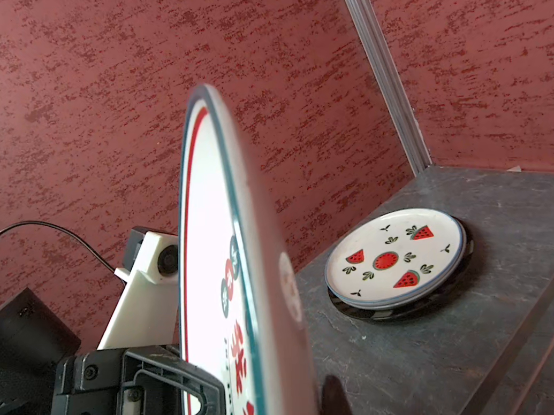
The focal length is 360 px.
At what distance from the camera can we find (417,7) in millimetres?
629

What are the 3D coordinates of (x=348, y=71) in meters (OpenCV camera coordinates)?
(0.156, -0.275, 0.760)

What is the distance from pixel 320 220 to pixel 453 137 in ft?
1.062

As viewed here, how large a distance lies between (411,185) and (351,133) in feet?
0.557

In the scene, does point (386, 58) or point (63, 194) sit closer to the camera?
point (63, 194)

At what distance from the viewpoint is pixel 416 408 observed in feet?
1.178

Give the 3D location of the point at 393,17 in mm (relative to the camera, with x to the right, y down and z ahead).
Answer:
(234, -353, 691)

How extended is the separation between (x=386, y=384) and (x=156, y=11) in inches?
24.99

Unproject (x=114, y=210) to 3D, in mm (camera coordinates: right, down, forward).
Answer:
(-274, 4, 640)

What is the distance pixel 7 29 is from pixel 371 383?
68.5 centimetres

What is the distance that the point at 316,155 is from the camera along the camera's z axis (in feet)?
2.489

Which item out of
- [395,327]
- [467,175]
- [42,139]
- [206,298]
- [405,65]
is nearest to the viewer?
[206,298]

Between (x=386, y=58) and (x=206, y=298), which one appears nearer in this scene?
(x=206, y=298)

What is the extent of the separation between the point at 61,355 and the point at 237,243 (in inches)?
11.20

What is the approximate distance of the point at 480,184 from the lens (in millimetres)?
628

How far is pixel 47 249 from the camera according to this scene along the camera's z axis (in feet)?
2.020

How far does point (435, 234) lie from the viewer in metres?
0.524

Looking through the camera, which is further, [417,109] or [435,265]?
[417,109]

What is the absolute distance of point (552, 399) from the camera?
0.977 feet

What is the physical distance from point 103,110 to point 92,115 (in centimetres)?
1.8

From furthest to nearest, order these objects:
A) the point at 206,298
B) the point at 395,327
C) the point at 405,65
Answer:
the point at 405,65, the point at 395,327, the point at 206,298

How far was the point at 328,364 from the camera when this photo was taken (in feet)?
1.544

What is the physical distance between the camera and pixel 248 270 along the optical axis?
0.225 ft
